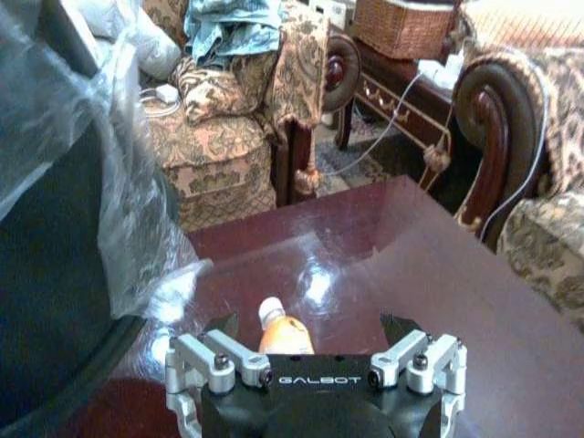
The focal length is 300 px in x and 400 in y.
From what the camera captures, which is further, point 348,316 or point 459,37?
point 459,37

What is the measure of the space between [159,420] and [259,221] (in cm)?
29.4

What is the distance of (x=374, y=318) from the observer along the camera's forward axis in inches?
16.76

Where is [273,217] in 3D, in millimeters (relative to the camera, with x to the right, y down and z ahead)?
(-40, -7, 561)

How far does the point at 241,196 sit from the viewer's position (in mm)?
922

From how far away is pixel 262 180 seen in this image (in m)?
0.936

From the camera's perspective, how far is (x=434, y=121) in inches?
45.44

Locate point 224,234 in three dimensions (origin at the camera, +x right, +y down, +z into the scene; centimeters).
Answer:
(-12.4, 1.5, 52.0)

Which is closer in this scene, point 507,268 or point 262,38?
point 507,268

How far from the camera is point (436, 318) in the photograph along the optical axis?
435 millimetres

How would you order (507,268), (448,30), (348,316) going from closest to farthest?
(348,316), (507,268), (448,30)

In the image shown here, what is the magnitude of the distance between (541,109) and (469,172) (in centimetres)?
28.3

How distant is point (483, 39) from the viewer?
1.170 meters

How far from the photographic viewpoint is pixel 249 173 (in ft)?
2.927

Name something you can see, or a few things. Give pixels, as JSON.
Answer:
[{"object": "white cap", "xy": [270, 308]}]

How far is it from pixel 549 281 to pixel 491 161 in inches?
11.93

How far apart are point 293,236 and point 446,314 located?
26.0cm

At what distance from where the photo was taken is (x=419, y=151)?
1.270m
